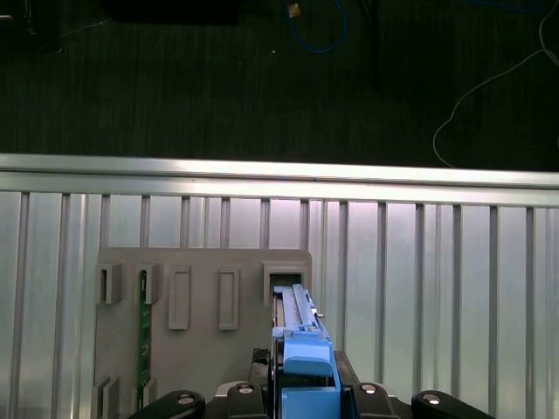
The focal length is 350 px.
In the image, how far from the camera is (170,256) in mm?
331

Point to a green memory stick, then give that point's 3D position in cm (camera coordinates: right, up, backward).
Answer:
(143, 323), at (-12.5, -10.0, -31.5)

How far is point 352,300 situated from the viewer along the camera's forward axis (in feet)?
1.144

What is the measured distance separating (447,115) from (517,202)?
3.181 ft

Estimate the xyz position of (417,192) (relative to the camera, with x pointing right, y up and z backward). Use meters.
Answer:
(0.142, 0.022, -0.356)

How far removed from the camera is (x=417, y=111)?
119.8cm

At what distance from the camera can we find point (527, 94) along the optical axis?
4.014 ft

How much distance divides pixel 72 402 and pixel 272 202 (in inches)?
10.87

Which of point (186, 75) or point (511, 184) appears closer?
point (511, 184)

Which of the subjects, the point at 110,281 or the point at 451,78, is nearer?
the point at 110,281

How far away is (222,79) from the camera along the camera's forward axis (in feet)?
3.834

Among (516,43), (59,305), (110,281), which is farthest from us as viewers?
(516,43)

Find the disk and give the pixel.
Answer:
(302, 337)

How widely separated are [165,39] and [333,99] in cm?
60.6

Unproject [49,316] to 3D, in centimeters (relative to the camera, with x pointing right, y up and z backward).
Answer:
(-22.5, -10.0, -33.4)

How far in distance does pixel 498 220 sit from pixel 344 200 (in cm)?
16.4

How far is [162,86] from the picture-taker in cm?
116.1

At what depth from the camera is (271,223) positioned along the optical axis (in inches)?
13.66

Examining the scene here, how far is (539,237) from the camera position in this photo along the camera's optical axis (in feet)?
1.183
